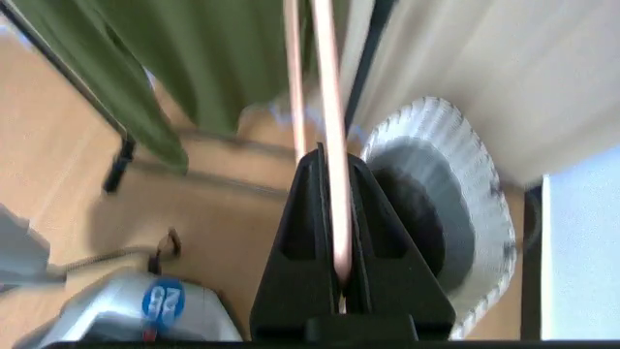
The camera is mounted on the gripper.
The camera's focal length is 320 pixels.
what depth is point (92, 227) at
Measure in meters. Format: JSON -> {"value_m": 1.03}
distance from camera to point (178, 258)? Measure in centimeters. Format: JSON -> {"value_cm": 102}
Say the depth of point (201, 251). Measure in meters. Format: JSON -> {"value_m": 1.03}
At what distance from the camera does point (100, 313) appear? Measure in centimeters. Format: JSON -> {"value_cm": 66}
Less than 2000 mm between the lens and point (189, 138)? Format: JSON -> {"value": true}
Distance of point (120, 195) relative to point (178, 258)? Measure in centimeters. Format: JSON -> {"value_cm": 30}
